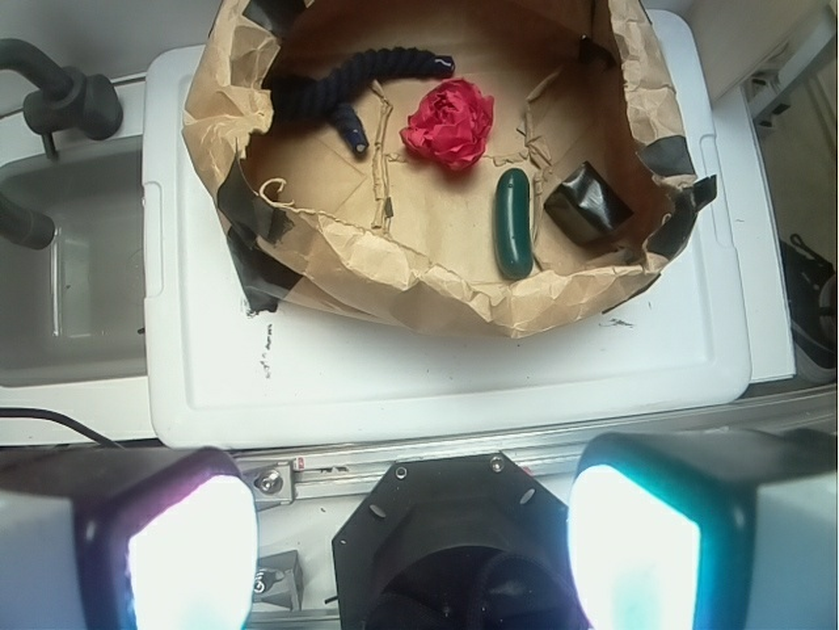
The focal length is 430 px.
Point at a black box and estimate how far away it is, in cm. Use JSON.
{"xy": [590, 204], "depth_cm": 24.9}
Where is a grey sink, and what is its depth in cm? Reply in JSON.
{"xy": [66, 289], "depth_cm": 32.6}
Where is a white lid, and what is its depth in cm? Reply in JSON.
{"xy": [431, 381], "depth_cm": 29.1}
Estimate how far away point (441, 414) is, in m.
0.289
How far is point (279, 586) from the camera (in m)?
0.272
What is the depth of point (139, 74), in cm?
32.8
